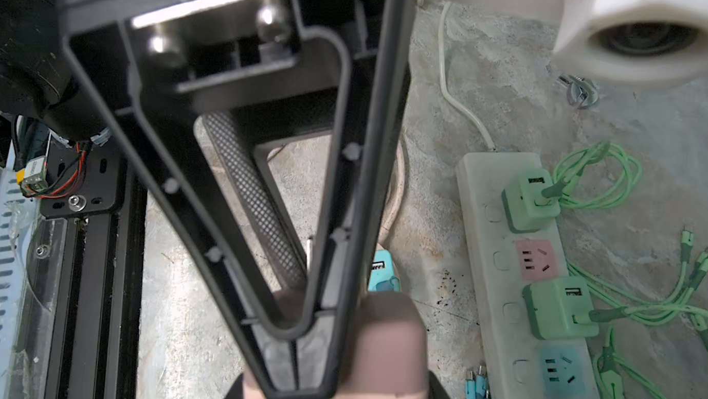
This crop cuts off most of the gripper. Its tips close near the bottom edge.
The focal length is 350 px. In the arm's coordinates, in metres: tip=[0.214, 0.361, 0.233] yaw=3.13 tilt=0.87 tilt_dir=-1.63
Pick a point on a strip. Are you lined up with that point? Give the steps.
Strip: at (516, 295)
Spot straight below the gripper: (330, 390)
Gap right in the picture ≈ 0.172 m
Gap up in the picture ≈ 0.049 m
Picture right, in the arm's axes = (cos(yaw), sin(yaw)) = (cos(3.13), sin(3.13)) = (-1.000, 0.012)
Picture up, in the arm's axes = (-sin(yaw), cos(yaw)) = (-0.012, -1.000)
Move = gap right × picture right + gap up × picture up = 0.172 × (-1.000, 0.012) + 0.049 × (-0.012, -1.000) = (-0.173, -0.047) m
Target = tip + move = (0.214, 0.361) + (-0.173, -0.047) = (0.041, 0.314) m
Length of the move = √((-0.173)² + (-0.047)²) = 0.179 m
Lined up (within 0.02 m)? 0.179 ≥ 0.02, so no
